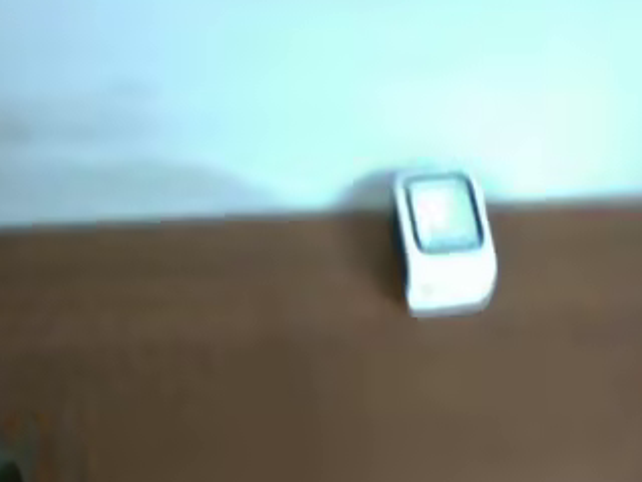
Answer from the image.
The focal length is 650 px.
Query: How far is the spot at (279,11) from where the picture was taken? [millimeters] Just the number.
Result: 550
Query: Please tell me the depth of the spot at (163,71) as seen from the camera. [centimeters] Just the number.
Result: 58.4
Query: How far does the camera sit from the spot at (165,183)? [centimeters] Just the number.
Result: 68.8
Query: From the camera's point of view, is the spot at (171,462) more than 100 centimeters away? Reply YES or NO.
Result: NO
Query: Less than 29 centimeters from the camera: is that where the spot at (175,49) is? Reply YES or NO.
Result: NO
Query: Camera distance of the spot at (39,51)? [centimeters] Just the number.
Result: 55.8
